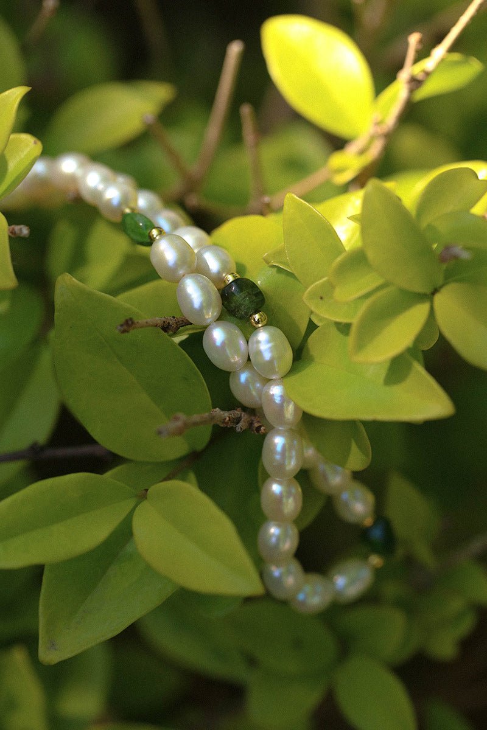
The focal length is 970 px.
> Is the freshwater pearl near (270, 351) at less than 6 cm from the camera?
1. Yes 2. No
2
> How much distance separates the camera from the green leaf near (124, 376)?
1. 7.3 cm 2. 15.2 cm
2
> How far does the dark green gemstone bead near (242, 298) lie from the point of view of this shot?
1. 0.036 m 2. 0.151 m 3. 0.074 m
2
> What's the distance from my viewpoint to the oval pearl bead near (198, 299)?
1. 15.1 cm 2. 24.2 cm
1
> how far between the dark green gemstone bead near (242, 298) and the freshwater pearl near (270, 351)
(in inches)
0.4 in.
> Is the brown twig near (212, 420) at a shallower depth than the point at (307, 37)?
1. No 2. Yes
2
